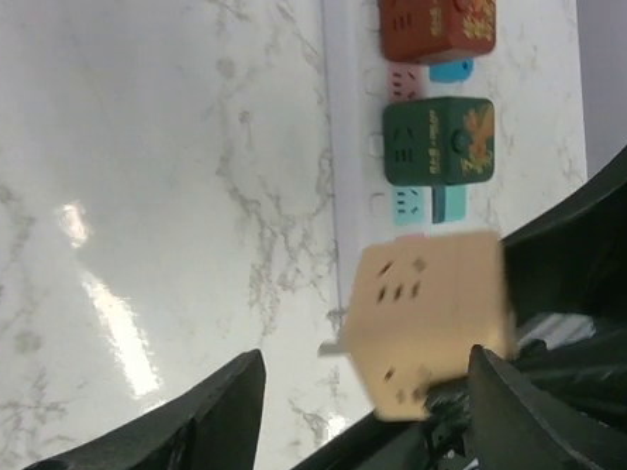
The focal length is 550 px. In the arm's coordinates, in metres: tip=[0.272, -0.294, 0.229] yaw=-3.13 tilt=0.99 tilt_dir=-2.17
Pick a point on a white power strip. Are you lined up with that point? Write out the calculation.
White power strip: at (367, 222)
Spot straight below the gripper: (112, 294)
Error right in the image ≈ 0.166 m
Error up in the image ≈ 0.040 m
Image right, in the arm's axes = (cos(yaw), sin(yaw)) = (cos(-3.13), sin(-3.13)) = (-1.000, -0.012)
Image up, in the arm's axes = (-sin(yaw), cos(yaw)) = (0.012, -1.000)
Move = error right × image right + error up × image up = 0.166 × (-1.000, -0.012) + 0.040 × (0.012, -1.000) = (-0.166, -0.042) m
Target = tip + move = (0.272, -0.294) + (-0.166, -0.042) = (0.106, -0.336) m
Distance to move = √((-0.166)² + (-0.042)²) = 0.171 m
Lined up (within 0.02 m)? 0.171 ≥ 0.02, so no
